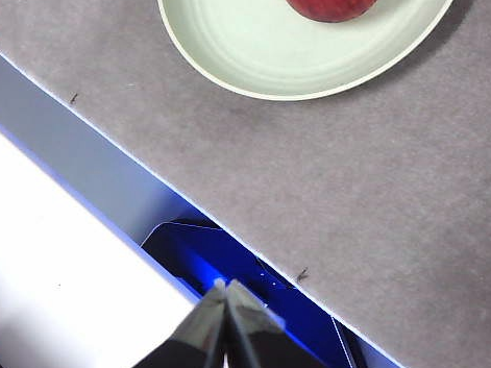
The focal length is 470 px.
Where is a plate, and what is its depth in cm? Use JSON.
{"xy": [240, 42], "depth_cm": 33.0}
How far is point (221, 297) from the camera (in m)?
0.120
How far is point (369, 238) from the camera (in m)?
0.287
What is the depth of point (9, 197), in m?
0.375
